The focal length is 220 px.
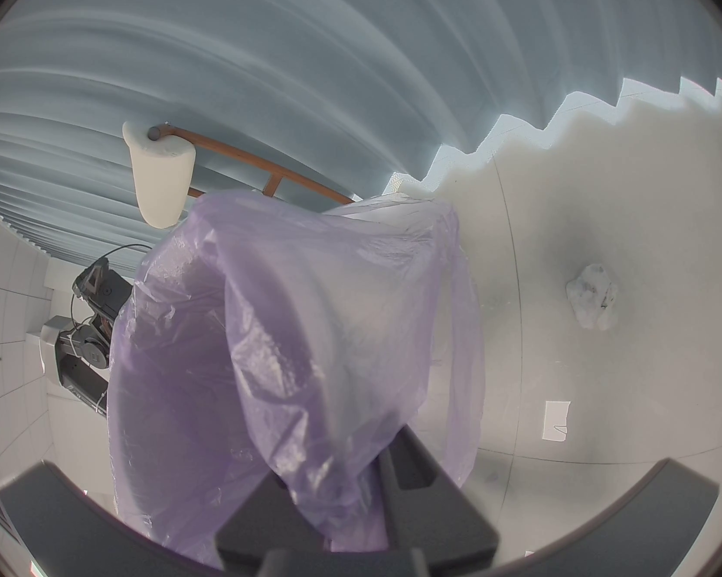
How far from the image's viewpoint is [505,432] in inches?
14.39

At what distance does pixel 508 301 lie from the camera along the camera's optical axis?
42.6 cm

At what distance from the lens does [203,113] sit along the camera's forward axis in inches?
15.33

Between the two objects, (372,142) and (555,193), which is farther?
(372,142)

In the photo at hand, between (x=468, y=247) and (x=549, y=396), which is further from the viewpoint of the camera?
(x=468, y=247)

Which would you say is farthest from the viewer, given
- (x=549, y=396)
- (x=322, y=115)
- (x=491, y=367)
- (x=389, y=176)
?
(x=389, y=176)

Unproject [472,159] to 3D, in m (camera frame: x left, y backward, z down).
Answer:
(-0.310, -0.533, -0.357)

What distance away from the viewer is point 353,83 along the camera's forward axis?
382 millimetres

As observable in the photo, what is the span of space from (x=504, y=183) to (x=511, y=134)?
152 mm

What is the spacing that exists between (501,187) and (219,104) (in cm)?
71.5

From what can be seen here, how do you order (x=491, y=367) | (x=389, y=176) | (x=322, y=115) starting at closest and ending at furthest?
(x=491, y=367)
(x=322, y=115)
(x=389, y=176)

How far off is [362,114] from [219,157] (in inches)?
17.97

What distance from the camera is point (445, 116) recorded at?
0.419 metres

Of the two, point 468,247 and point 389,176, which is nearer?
point 468,247

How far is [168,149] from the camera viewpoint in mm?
308

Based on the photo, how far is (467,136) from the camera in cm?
46.1

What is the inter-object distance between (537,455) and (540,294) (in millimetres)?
322

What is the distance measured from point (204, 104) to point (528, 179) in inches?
30.96

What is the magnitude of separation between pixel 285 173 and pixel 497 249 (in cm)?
54.7

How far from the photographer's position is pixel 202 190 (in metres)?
0.637

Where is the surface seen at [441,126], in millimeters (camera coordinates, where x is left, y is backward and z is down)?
(-208, -486, -416)

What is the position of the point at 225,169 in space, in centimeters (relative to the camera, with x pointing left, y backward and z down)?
(43.0, -59.6, -37.8)

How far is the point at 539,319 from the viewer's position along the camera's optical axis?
14.64 inches
